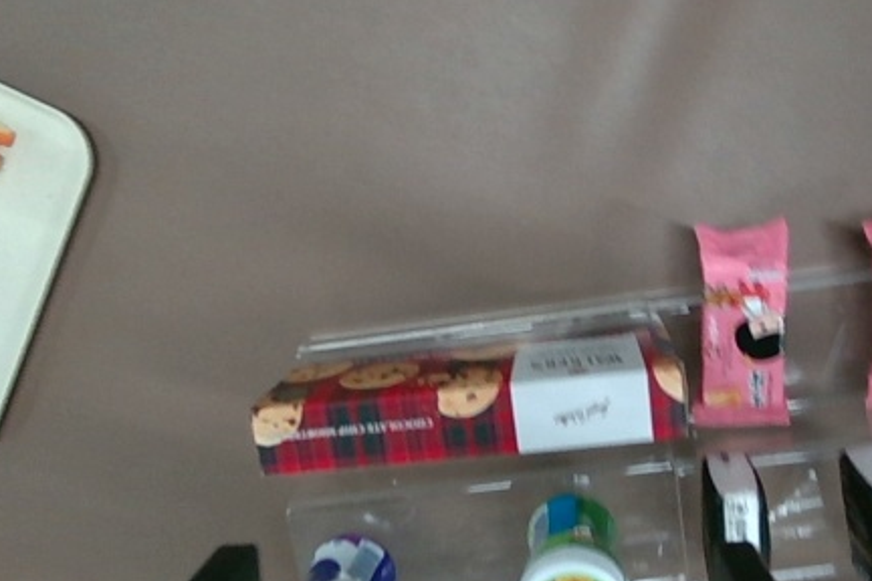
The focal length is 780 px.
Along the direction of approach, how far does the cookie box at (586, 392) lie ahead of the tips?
around 260 millimeters
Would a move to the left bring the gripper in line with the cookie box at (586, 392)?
nope
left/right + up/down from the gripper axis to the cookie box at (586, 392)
right: 31 millimeters, down: 39 millimeters
